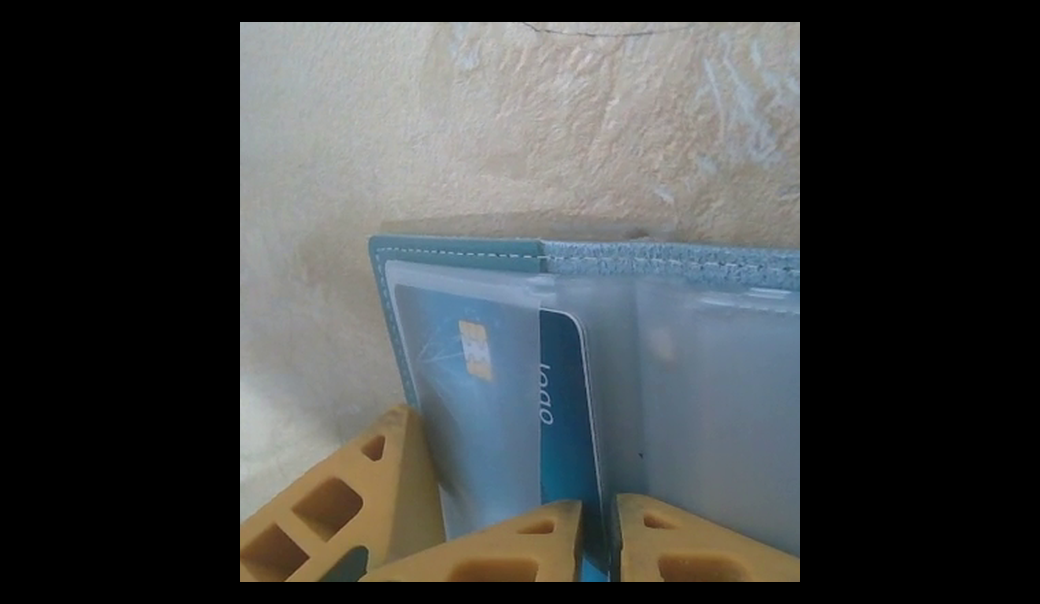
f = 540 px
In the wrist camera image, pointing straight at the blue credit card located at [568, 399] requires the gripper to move up.
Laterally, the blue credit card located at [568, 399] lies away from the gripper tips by 6 mm left.
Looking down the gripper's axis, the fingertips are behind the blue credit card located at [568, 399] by 9 mm.
